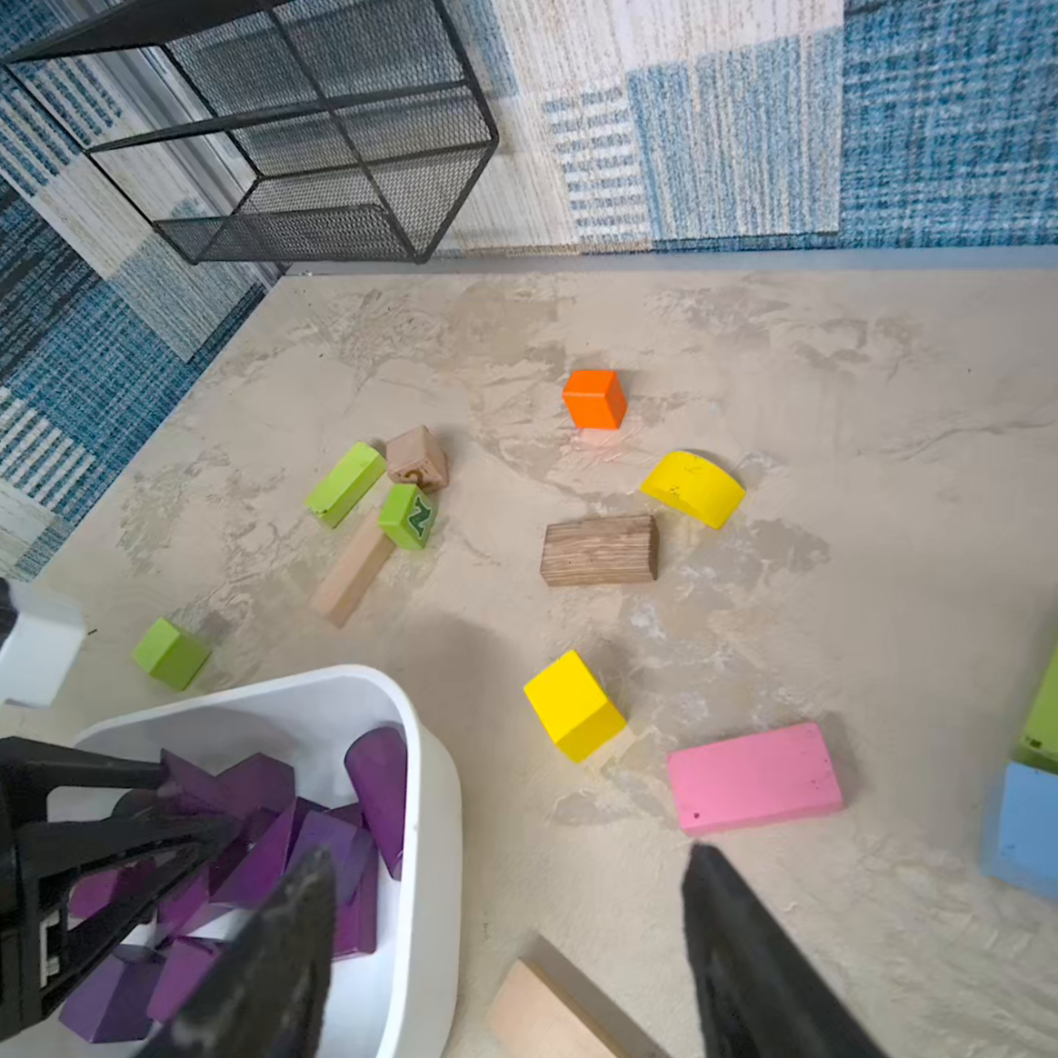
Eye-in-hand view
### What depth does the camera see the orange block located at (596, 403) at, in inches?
14.6 inches

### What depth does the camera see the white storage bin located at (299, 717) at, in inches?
12.7 inches

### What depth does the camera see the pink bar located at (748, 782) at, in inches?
9.5 inches

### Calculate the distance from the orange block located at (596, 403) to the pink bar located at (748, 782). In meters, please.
0.215 meters

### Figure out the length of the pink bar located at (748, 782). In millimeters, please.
60 millimeters

